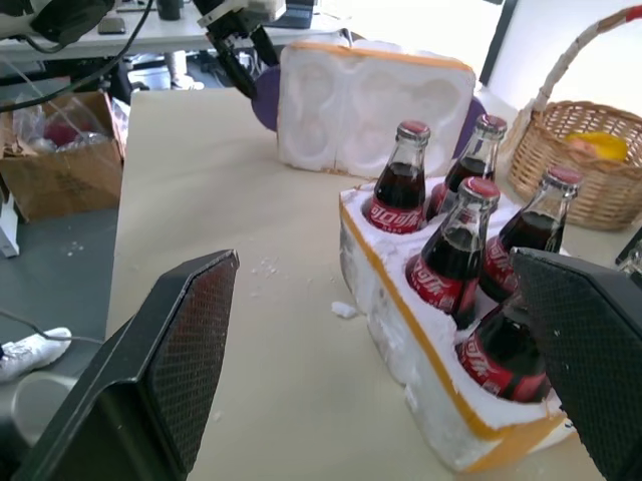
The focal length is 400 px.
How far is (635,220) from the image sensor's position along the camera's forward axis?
1.887 ft

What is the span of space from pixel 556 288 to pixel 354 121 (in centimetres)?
49.0

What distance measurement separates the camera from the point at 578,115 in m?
0.64

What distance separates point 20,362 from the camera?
1045mm

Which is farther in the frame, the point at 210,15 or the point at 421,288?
the point at 210,15

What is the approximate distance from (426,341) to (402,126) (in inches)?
6.53

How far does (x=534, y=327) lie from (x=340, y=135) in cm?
49.2

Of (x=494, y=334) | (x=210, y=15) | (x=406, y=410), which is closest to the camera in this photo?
(x=494, y=334)

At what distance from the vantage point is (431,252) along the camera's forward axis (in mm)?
285

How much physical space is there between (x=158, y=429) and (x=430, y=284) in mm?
251

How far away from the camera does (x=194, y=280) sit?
7.6 centimetres

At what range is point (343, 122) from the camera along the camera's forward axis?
0.54 metres

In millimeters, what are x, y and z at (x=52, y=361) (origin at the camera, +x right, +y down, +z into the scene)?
(-761, 349, 1122)

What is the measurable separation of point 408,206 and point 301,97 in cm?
26.5

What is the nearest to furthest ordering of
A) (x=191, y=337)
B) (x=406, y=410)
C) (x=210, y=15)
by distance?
1. (x=191, y=337)
2. (x=406, y=410)
3. (x=210, y=15)

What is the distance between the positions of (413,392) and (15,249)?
5.346ft

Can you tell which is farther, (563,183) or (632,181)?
(632,181)

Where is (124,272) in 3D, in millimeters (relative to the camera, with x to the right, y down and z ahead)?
(-209, 35, 428)

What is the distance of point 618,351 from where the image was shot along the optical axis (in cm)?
6.4

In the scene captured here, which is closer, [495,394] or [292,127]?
[495,394]

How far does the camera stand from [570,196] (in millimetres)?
276

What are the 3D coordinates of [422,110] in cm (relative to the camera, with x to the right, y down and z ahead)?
(14.2, -17.4, 52.7)

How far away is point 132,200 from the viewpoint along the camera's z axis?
52.5 centimetres
